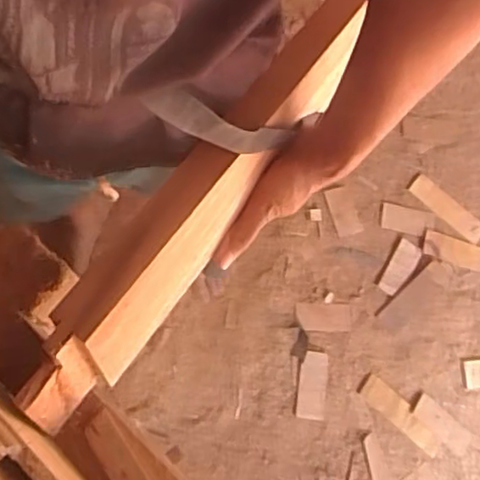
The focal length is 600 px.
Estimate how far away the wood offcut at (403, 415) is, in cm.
116.5
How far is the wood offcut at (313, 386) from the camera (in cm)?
118.9
